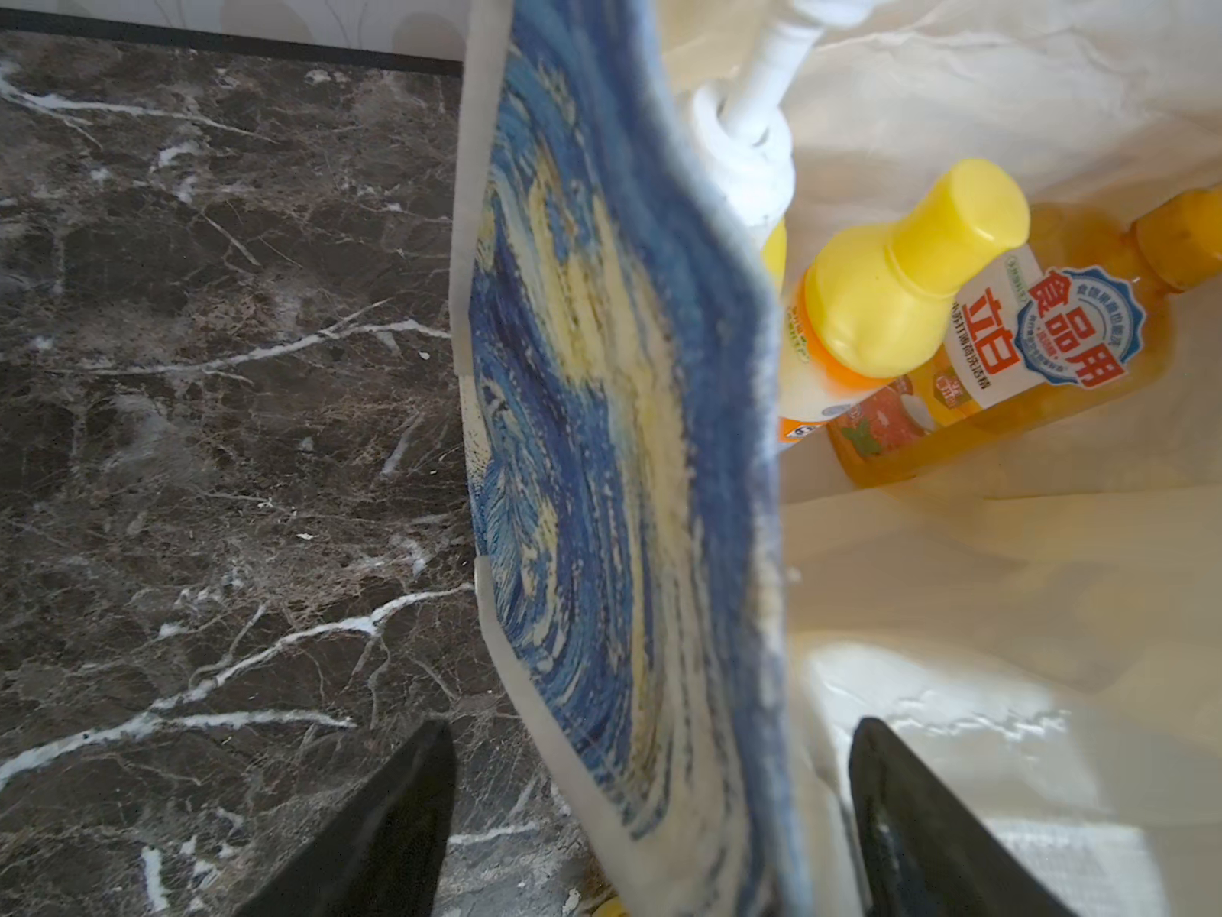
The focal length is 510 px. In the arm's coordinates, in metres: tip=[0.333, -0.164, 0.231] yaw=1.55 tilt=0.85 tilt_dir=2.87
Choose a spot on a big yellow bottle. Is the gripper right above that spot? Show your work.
Big yellow bottle: pixel (1061, 332)
Where the gripper would land: (650, 747)
Gap right in the picture ≈ 0.211 m
Gap up in the picture ≈ 0.147 m
Picture right, in the arm's axes = (cos(yaw), sin(yaw)) = (cos(1.55), sin(1.55)) = (0.021, 1.000)
Picture up, in the arm's axes = (-sin(yaw), cos(yaw)) = (-1.000, 0.021)
Move = gap right * picture right + gap up * picture up = 0.211 * (0.021, 1.000) + 0.147 * (-1.000, 0.021) = (-0.143, 0.214) m
Goal = tip + move = (0.333, -0.164) + (-0.143, 0.214) = (0.190, 0.050) m
Length of the move = sqrt((-0.143)^2 + 0.214^2) = 0.257 m
Lined up (within 0.02 m)? 0.257 >= 0.02, so no
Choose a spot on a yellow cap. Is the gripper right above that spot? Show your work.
Yellow cap: pixel (1193, 237)
Where the gripper would land: (650, 747)
Gap right in the picture ≈ 0.226 m
Gap up in the picture ≈ 0.163 m
Picture right, in the arm's axes = (cos(yaw), sin(yaw)) = (cos(1.55), sin(1.55)) = (0.021, 1.000)
Picture up, in the arm's axes = (-sin(yaw), cos(yaw)) = (-1.000, 0.021)
Move = gap right * picture right + gap up * picture up = 0.226 * (0.021, 1.000) + 0.163 * (-1.000, 0.021) = (-0.158, 0.229) m
Goal = tip + move = (0.333, -0.164) + (-0.158, 0.229) = (0.175, 0.065) m
Length of the move = sqrt((-0.158)^2 + 0.229^2) = 0.278 m
Lined up (within 0.02 m)? 0.278 >= 0.02, so no
